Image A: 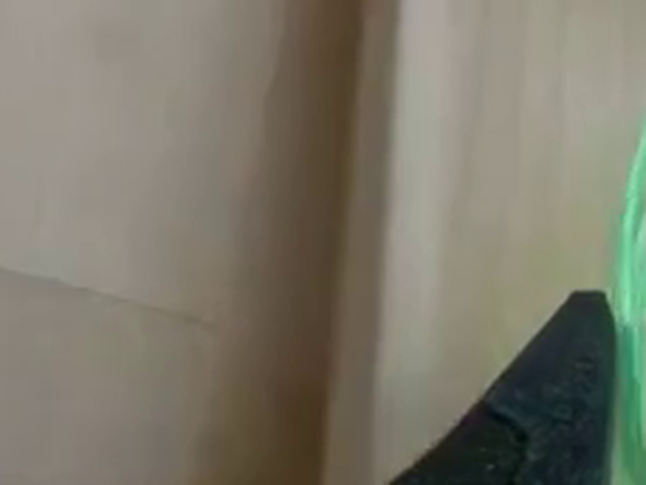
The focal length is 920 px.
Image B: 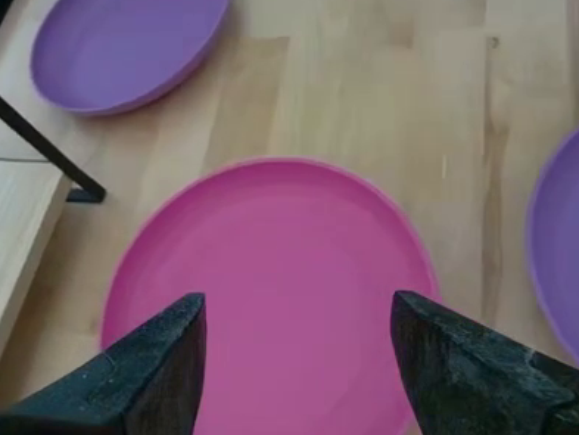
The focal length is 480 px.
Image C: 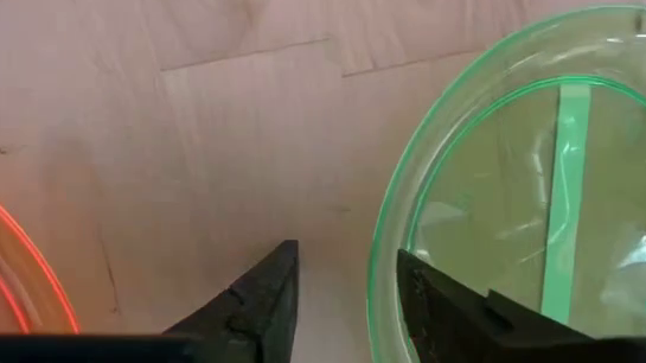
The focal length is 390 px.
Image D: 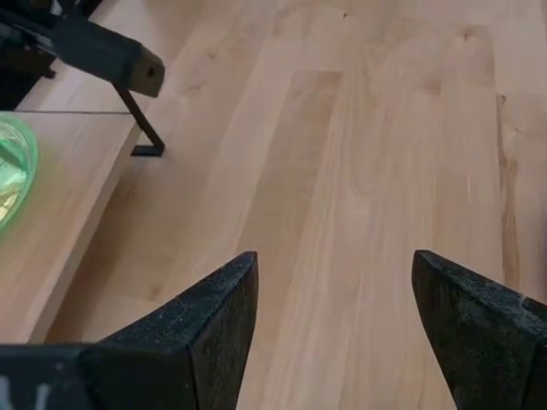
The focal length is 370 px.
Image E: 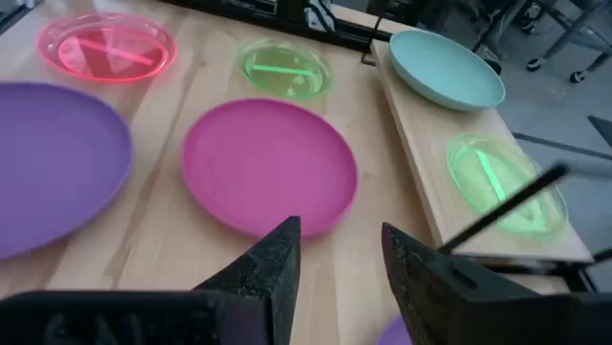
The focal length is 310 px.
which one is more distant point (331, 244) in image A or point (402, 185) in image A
Point (331, 244) in image A
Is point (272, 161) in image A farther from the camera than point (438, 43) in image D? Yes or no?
No
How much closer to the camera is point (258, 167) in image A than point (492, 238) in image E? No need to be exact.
15 centimeters
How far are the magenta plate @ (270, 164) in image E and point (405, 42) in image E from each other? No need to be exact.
33 centimeters
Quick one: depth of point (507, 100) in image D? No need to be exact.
30 centimeters
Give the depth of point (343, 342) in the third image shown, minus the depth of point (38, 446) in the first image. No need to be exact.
-2 centimeters
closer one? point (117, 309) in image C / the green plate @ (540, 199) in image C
Point (117, 309) in image C
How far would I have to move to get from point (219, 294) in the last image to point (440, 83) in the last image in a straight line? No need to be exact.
53 centimeters
